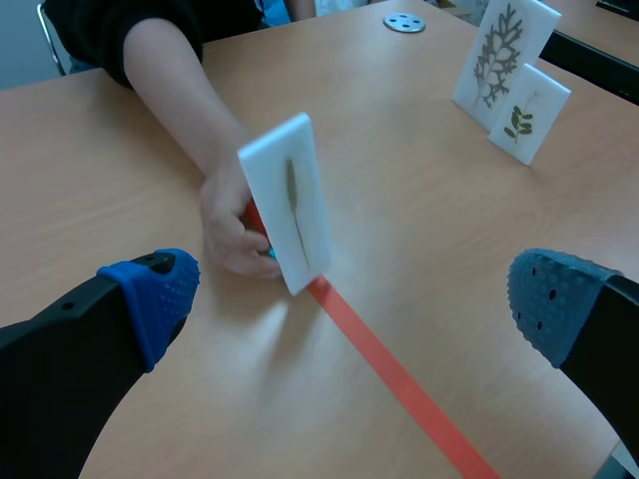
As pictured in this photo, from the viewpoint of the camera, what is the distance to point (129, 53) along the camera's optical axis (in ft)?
1.304

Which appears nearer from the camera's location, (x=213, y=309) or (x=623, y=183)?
(x=213, y=309)

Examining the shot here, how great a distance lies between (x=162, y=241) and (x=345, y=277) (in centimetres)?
17.2

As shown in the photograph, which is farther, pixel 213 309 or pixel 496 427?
pixel 213 309

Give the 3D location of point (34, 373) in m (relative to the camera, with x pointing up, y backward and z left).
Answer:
(-0.020, -0.062, 0.046)

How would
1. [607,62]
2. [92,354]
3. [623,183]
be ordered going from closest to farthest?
[92,354], [623,183], [607,62]

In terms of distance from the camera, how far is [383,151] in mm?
461

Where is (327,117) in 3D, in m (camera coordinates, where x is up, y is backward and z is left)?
(0.164, -0.493, -0.006)

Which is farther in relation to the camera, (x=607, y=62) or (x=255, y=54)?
(x=607, y=62)

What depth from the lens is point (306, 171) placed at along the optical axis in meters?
0.258

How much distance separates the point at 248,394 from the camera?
0.285 metres

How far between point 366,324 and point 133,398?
0.183m

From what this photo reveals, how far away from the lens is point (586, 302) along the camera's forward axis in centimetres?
8.3

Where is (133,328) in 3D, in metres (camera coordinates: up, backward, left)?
(-0.018, -0.087, 0.042)

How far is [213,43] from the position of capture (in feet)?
1.924

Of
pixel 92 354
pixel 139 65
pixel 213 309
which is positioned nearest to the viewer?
pixel 92 354

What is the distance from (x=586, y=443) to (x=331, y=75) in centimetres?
50.6

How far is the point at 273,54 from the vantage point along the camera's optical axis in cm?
57.8

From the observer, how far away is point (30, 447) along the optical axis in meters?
0.061

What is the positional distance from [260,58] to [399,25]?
0.261 metres

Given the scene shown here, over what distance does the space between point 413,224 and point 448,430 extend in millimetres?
194

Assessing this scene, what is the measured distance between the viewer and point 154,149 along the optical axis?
0.437 metres

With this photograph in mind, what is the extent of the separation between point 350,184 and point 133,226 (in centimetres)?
22.2
